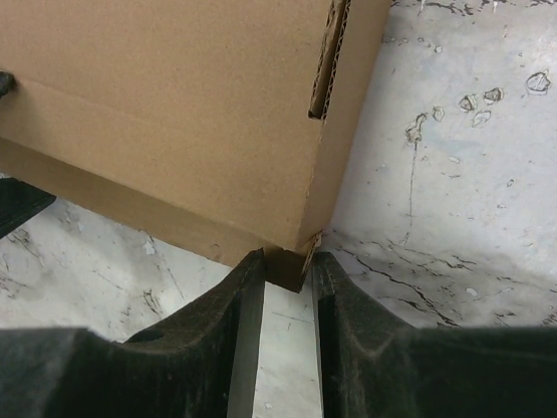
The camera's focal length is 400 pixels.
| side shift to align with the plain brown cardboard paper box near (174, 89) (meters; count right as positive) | -0.033 |
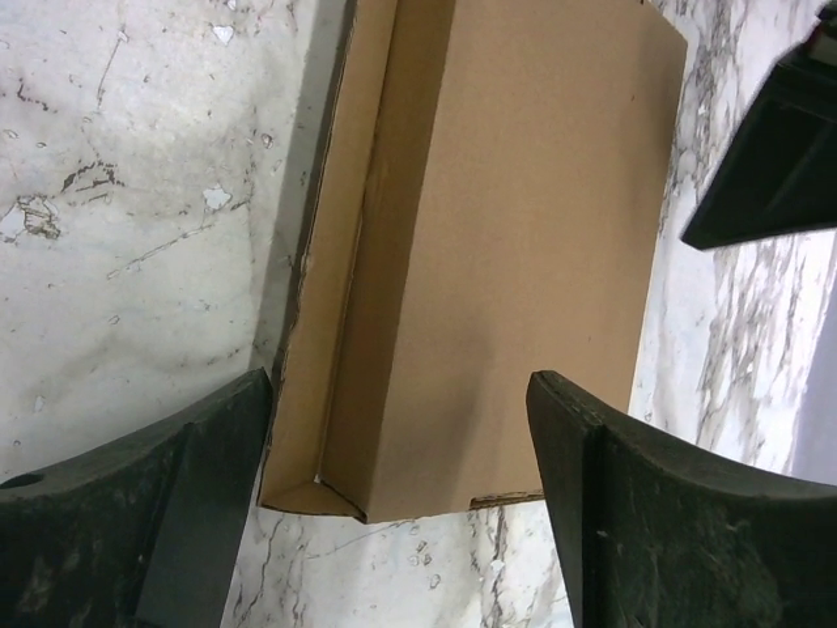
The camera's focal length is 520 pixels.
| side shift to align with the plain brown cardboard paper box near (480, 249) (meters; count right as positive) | 0.026 |
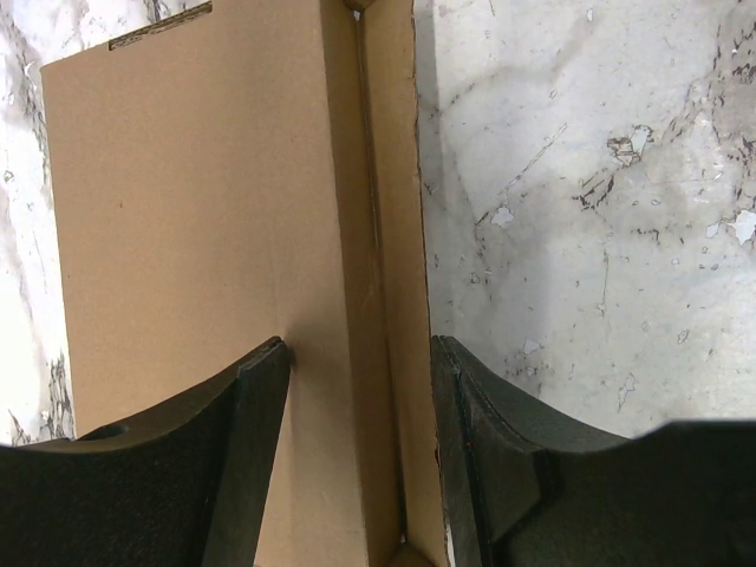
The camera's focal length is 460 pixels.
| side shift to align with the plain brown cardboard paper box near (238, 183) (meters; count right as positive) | -0.040 |
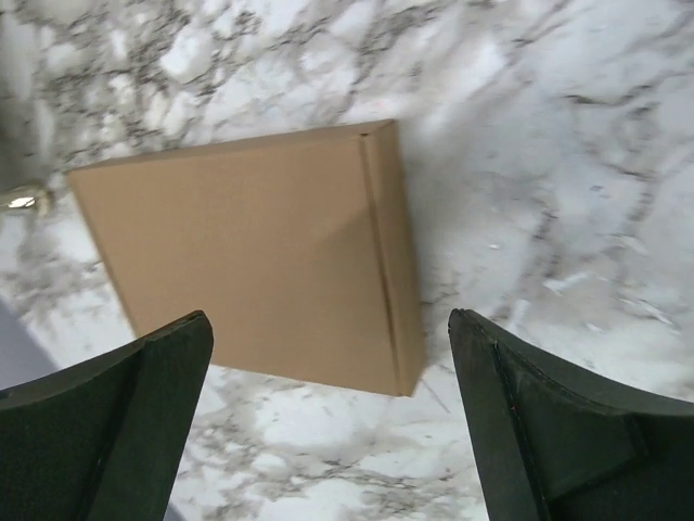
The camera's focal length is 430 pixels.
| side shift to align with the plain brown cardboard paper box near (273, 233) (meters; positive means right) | -0.029 |
